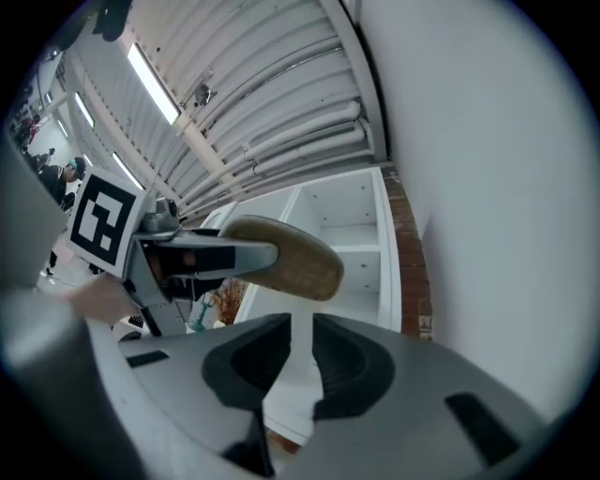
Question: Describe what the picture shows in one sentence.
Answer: A fisheye view from a gripper with dark fingertips shows a white shelving unit by a plain wall, another device with a black-and-white square marker and a brownish rounded piece, and a corrugated ceiling with pipes and strip lights.

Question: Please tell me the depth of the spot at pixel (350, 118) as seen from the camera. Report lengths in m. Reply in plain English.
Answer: Roughly 0.711 metres from the viewpoint.

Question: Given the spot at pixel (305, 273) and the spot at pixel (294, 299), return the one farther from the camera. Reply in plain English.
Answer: Looks like the spot at pixel (294, 299).

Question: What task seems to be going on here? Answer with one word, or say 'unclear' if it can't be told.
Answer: Unclear

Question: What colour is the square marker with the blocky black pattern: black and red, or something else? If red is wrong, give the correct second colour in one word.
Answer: White

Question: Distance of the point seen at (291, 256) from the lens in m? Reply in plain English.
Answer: I'd estimate 0.143 metres.

